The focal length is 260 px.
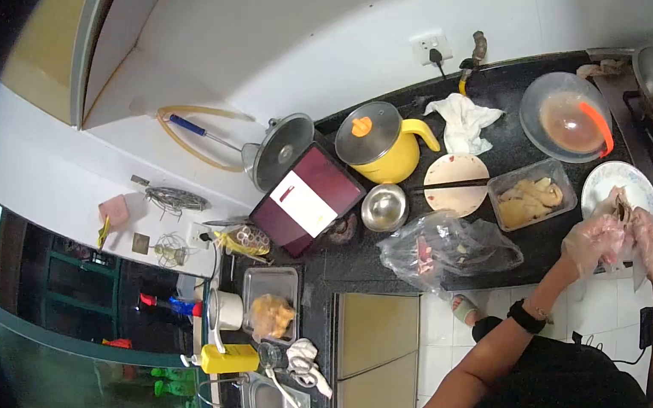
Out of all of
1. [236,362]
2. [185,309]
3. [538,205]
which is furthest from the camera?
[185,309]

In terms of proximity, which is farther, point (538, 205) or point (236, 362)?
point (236, 362)

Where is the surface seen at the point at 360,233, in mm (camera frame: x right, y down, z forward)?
(85, 75, 651)

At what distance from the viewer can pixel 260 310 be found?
68.2cm

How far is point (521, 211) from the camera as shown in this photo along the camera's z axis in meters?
0.415

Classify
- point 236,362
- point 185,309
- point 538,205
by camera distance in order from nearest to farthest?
point 538,205 < point 236,362 < point 185,309

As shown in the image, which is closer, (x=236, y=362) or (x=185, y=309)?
(x=236, y=362)

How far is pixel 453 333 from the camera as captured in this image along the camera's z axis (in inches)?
42.23

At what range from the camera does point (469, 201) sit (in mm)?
507

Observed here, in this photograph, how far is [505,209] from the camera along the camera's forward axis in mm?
428

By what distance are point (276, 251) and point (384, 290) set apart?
0.385 m

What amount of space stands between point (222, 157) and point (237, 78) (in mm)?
323

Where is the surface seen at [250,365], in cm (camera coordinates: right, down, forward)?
(-27.0, 51.1, 70.9)

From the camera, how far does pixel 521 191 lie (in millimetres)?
410

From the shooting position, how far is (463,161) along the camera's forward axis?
54.5 cm

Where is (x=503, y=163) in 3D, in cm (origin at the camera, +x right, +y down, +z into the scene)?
(39.9, -10.1, 49.4)

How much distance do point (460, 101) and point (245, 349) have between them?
0.966 meters

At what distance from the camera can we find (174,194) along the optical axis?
2.337ft

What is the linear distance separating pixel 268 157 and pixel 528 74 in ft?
2.432

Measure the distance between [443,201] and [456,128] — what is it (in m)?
0.192

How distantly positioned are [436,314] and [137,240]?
4.395ft

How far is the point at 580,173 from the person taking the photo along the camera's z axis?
14.18 inches
